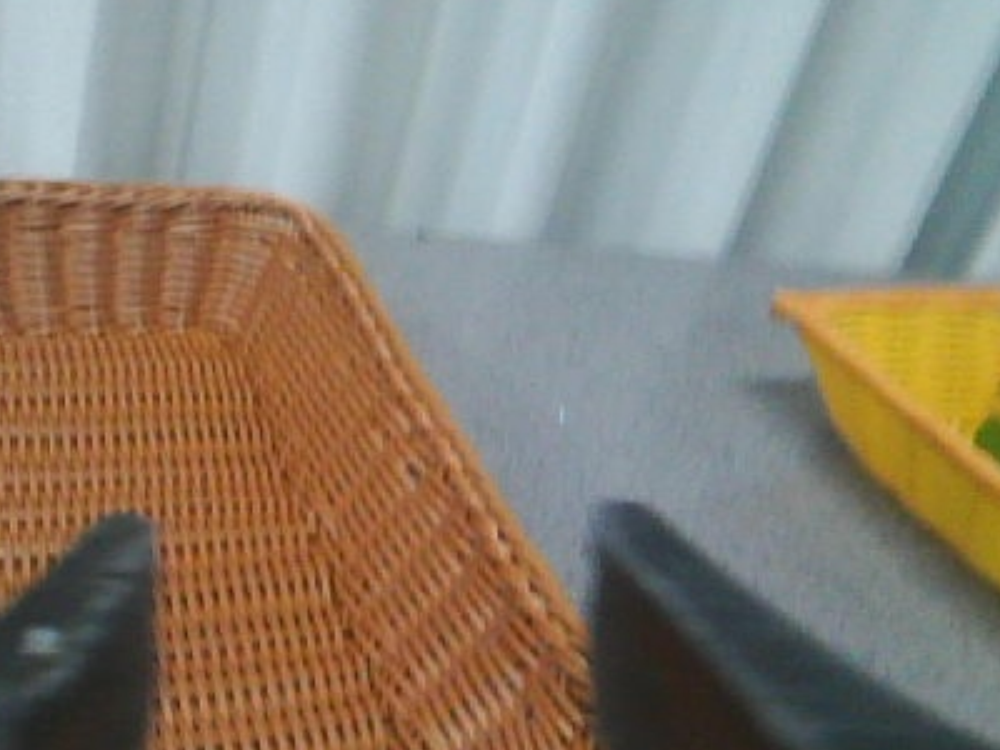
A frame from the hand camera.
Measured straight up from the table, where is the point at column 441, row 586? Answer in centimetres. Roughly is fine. 4 centimeters
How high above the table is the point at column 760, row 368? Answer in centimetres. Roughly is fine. 0 centimeters
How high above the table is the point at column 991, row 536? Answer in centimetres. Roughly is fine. 3 centimeters
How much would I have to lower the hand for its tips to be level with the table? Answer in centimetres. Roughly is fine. 20 centimeters
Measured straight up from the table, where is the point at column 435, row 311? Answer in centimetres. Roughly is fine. 0 centimeters
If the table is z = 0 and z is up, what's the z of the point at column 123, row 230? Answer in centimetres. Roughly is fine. 5 centimeters
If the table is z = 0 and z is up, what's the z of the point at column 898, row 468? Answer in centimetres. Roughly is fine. 3 centimeters
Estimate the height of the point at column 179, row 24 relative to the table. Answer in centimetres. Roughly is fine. 8 centimeters
